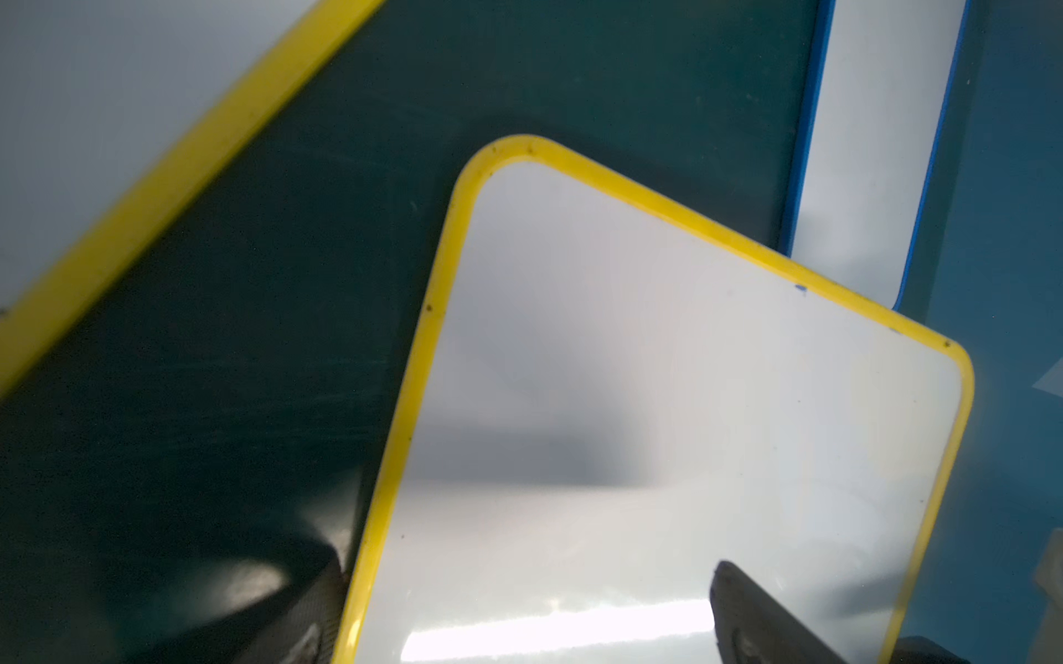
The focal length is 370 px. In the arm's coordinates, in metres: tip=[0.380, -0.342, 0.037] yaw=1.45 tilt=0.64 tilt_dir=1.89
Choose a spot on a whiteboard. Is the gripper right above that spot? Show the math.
Whiteboard: pixel (662, 406)
Going straight down, the gripper lands at: (496, 527)
Gap right in the picture ~ 0.053 m
Gap up in the picture ~ 0.028 m
Picture right, in the arm's axes = (cos(yaw), sin(yaw)) = (cos(1.45), sin(1.45)) = (0.121, 0.993)
Picture up, in the arm's axes = (-sin(yaw), cos(yaw)) = (-0.993, 0.121)
Move = gap right * picture right + gap up * picture up = 0.053 * (0.121, 0.993) + 0.028 * (-0.993, 0.121) = (-0.021, 0.056) m
Goal = tip + move = (0.380, -0.342) + (-0.021, 0.056) = (0.359, -0.286) m
Distance to move = sqrt((-0.021)**2 + 0.056**2) = 0.060 m
Lined up (within 0.02 m)? 0.060 >= 0.02, so no
